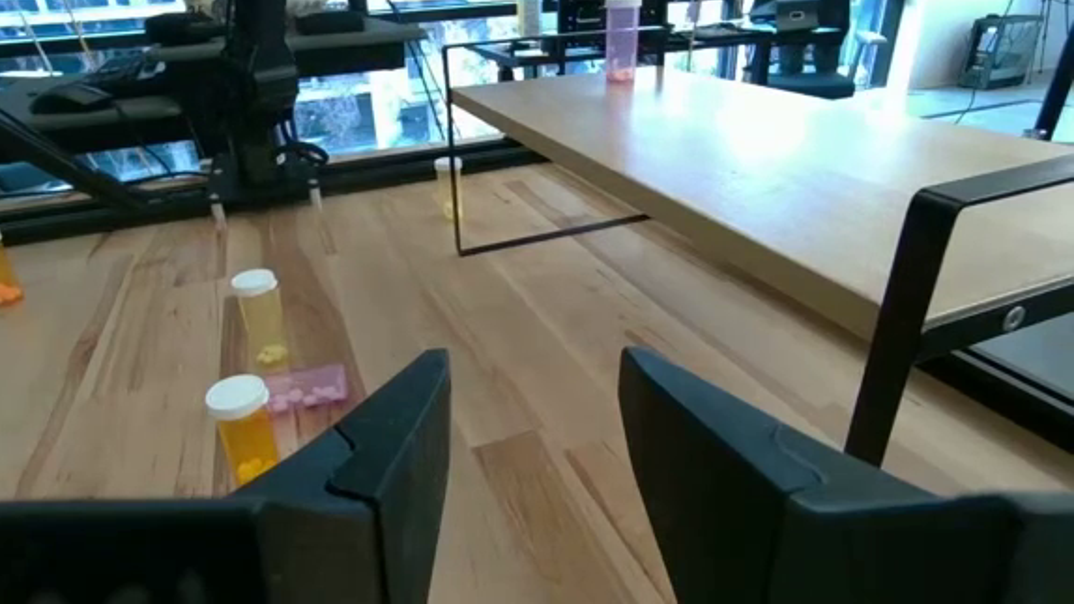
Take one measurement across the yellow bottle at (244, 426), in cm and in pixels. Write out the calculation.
True size ≈ 2.3 cm
Edge pixels: (220, 436), (269, 417)
Apparent size = sqrt((269 - 220)^2 + (436 - 417)^2) = 53 px
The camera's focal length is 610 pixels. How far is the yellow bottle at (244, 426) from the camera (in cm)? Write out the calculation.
Distance from the camera = focal length * true size / apparent size = 610 * 2.3 / 53 = 26.5 cm
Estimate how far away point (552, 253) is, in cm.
53.8
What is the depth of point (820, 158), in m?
0.272
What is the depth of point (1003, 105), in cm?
342.5
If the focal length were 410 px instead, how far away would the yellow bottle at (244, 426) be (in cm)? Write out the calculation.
Distance from the camera = focal length * true size / apparent size = 410 * 2.3 / 53 = 17.8 cm
